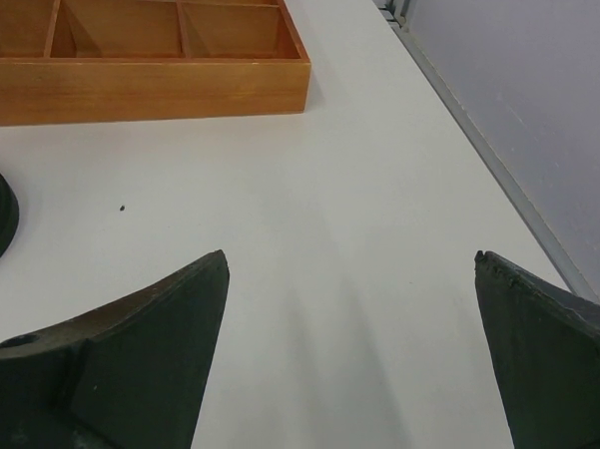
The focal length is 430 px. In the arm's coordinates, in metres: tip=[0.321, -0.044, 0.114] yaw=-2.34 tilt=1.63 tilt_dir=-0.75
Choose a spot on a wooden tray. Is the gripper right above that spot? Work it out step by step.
Wooden tray: at (124, 70)
Going straight down, the gripper lands at: (311, 374)
Offset right in the picture ≈ -0.144 m
Offset up in the picture ≈ 0.173 m
Picture right, in the arm's axes = (cos(yaw), sin(yaw)) = (cos(-2.34), sin(-2.34)) = (-0.696, -0.718)
Picture up, in the arm's axes = (-sin(yaw), cos(yaw)) = (0.718, -0.696)
Move = offset right * picture right + offset up * picture up = -0.144 * (-0.696, -0.718) + 0.173 * (0.718, -0.696) = (0.224, -0.017) m
New position = tip + move = (0.321, -0.044) + (0.224, -0.017) = (0.545, -0.061) m
Distance to move = sqrt(0.224^2 + (-0.017)^2) = 0.225 m
Lined up (within 0.02 m)? 0.225 >= 0.02, so no
